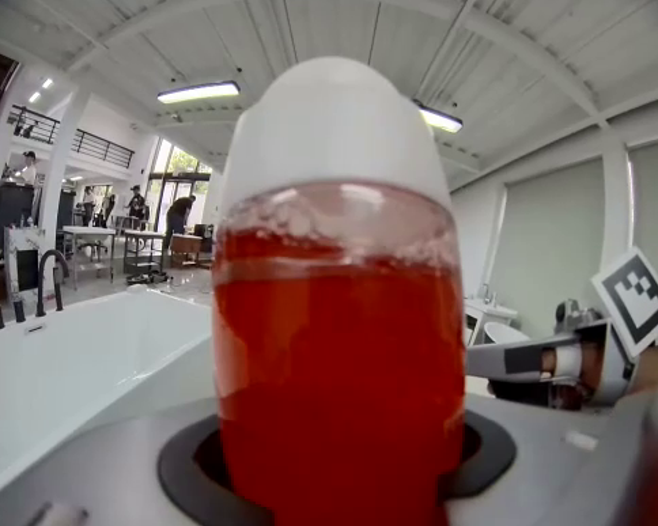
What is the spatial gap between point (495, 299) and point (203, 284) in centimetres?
431.0

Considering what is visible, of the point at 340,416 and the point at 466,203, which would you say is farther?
the point at 466,203

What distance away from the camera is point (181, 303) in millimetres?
965

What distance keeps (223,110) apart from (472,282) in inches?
171.98

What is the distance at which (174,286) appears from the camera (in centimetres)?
273.4

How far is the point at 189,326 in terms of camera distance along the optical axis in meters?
0.950

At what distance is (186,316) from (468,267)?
3342 millimetres

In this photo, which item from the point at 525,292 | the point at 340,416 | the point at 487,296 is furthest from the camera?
the point at 487,296

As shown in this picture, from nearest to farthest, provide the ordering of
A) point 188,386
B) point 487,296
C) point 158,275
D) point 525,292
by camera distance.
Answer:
point 188,386 → point 525,292 → point 487,296 → point 158,275

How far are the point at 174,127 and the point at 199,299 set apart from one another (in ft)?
10.731

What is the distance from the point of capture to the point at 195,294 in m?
2.646

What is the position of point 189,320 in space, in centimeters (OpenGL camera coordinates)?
(-75.0, -28.9, -95.2)

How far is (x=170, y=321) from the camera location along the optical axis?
0.945 m

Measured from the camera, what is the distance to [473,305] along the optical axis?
1934 mm

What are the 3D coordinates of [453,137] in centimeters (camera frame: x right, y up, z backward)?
(164.4, 173.5, -232.3)

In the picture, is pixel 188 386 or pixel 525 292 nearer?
pixel 188 386

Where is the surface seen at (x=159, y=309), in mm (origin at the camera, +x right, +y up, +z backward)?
(-950, -234, -944)

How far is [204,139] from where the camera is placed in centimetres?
357.1

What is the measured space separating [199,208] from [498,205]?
7.761 m

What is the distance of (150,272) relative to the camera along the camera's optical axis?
276.2cm

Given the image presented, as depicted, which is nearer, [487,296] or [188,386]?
[188,386]

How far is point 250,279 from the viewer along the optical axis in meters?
0.048
